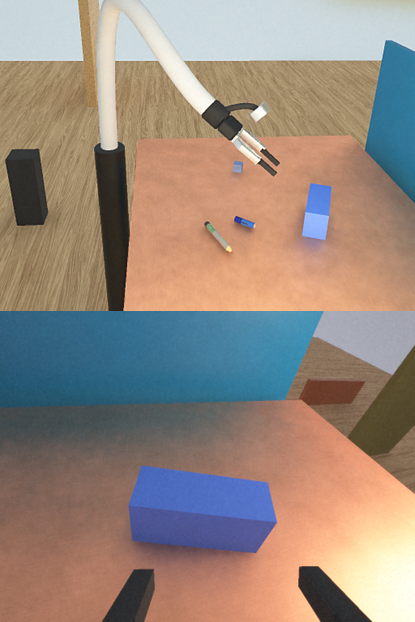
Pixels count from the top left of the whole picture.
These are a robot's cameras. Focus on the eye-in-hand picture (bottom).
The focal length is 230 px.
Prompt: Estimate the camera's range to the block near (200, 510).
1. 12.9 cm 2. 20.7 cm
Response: 2

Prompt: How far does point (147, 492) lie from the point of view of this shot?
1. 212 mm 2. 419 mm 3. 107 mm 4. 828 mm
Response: 1

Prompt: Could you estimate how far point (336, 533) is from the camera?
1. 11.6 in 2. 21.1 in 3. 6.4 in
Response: 1

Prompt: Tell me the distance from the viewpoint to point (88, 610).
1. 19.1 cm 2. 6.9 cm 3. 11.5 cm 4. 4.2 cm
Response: 1

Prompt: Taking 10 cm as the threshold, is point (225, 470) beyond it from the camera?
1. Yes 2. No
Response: 1

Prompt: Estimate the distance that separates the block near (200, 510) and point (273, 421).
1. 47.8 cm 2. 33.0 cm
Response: 2

